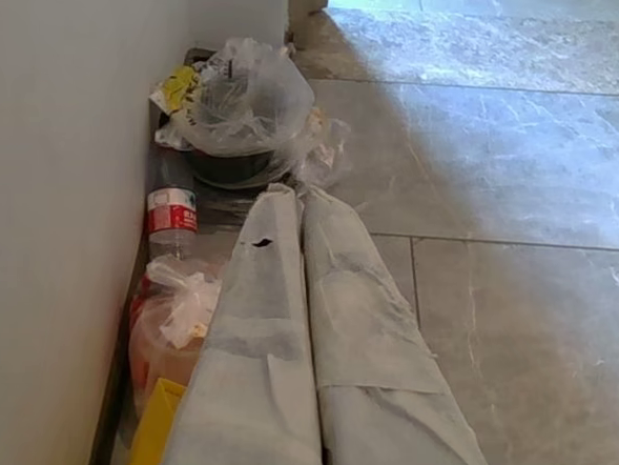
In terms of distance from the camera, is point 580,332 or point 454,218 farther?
point 454,218

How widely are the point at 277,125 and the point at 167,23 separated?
26.7 centimetres

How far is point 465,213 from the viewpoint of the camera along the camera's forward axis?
109.3cm

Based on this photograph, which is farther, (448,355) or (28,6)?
(448,355)

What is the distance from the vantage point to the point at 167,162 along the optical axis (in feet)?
3.130

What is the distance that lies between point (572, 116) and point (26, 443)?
1091mm

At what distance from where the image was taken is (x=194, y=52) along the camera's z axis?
4.077 feet

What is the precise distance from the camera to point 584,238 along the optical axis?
1.078 metres

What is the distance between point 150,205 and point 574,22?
1.038 metres

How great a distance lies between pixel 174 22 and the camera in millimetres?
1063

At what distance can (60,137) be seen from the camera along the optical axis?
0.556 metres

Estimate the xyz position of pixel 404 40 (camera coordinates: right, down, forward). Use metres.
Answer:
(0.184, -0.387, 1.413)

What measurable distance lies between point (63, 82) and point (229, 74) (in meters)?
0.425

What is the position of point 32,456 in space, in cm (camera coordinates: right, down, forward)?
(-22.9, 18.4, 53.5)

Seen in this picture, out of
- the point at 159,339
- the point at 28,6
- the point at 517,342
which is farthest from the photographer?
the point at 517,342

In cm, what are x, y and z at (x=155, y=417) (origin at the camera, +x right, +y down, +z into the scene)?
(-14.0, 16.5, 59.8)

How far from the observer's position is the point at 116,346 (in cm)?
81.3

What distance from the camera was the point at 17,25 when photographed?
44.6cm

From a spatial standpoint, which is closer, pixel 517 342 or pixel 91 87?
pixel 91 87

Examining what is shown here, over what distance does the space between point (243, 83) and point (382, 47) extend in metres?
0.528

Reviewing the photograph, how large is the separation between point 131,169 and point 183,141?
0.286ft

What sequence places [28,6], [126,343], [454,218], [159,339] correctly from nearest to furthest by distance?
[28,6], [159,339], [126,343], [454,218]

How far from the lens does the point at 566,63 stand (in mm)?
1395
